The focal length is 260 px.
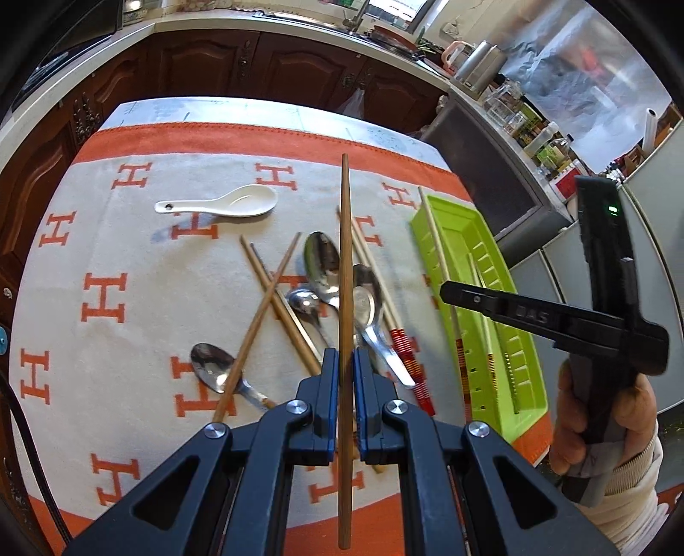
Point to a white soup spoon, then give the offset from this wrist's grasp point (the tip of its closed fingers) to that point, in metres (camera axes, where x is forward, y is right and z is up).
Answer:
(230, 200), offset (0.102, -0.108, 0.123)

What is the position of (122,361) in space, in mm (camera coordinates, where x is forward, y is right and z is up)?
(143, -165, -54)

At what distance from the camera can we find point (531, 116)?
65.4 cm

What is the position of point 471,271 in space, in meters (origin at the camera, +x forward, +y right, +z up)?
(0.340, 0.187, 0.027)

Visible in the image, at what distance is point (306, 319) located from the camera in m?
0.220

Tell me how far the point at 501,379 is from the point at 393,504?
20.6cm

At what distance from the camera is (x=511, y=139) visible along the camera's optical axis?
0.693m

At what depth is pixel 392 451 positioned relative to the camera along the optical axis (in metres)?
0.067

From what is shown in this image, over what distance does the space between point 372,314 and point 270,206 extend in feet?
0.478

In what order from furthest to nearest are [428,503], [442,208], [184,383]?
1. [442,208]
2. [184,383]
3. [428,503]

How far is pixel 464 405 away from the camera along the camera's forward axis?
242 millimetres

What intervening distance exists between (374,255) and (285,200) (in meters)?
0.114

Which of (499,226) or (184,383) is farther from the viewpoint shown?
(499,226)

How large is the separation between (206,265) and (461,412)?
0.947 ft

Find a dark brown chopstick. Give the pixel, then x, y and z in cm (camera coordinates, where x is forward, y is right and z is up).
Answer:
[344, 273], at (14.7, 0.3, 0.9)

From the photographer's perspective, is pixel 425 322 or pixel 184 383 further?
pixel 425 322

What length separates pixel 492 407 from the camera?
0.204 metres

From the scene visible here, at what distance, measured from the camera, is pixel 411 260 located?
30.3 cm

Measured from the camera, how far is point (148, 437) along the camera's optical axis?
0.421 feet
